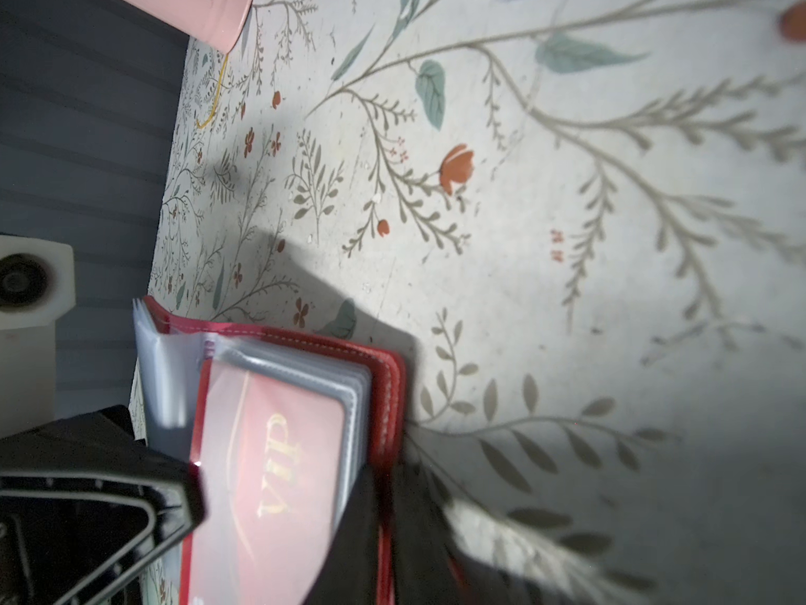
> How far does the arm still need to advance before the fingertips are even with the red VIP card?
1.1 centimetres more.
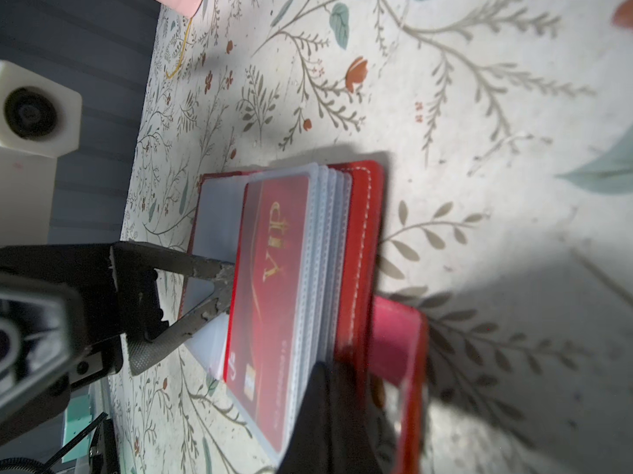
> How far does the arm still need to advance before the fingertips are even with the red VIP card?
2.6 centimetres more.
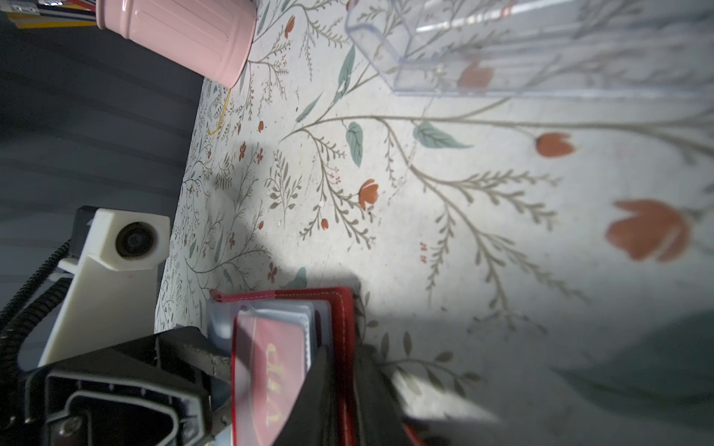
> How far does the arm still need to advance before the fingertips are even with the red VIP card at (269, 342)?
0.6 centimetres more.
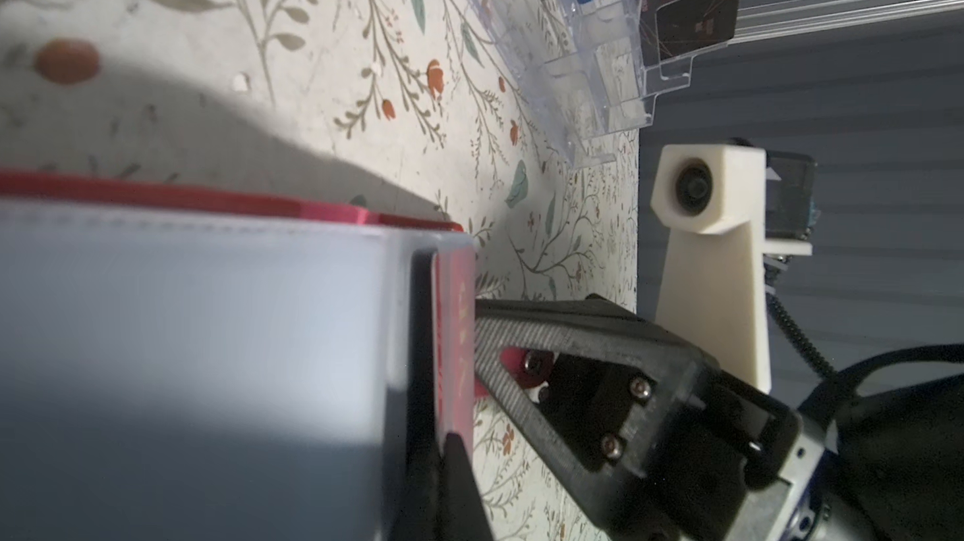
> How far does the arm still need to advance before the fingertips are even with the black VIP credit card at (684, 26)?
22.2 centimetres more.
